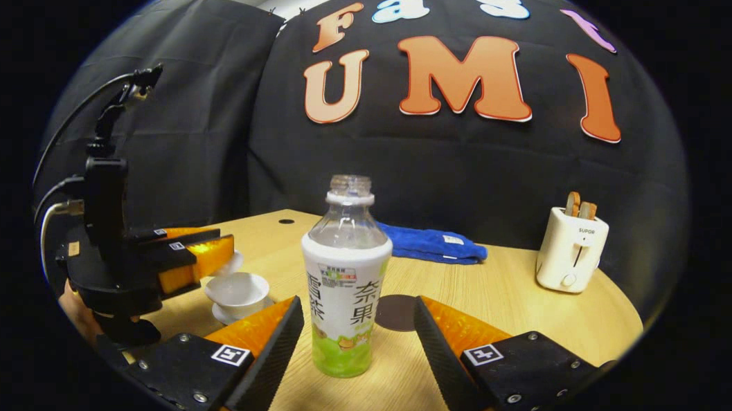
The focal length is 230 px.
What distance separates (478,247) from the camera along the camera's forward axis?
0.42 meters

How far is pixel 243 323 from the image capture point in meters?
0.09

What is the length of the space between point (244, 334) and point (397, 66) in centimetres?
67.6

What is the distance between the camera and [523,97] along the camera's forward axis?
0.35m

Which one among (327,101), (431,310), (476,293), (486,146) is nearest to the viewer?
(431,310)

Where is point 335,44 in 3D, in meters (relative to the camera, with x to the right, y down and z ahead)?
(-0.098, -0.637, 0.575)

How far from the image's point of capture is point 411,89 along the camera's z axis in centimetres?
49.2

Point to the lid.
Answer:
[236,261]

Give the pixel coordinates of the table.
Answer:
(397, 400)

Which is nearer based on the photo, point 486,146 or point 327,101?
point 486,146

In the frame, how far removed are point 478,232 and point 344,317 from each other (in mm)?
460

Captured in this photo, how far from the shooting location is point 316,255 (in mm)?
125

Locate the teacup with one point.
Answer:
(237, 291)

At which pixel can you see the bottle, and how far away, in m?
[345, 283], 0.128 m

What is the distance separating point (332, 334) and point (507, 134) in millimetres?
515

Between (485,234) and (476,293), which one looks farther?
(485,234)

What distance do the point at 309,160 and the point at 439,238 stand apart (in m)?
0.48

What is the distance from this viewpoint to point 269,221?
66.5 centimetres

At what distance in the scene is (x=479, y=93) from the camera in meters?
0.40

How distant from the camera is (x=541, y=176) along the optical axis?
0.38 meters

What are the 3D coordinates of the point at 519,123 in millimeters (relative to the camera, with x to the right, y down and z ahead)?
(345, -206, 376)
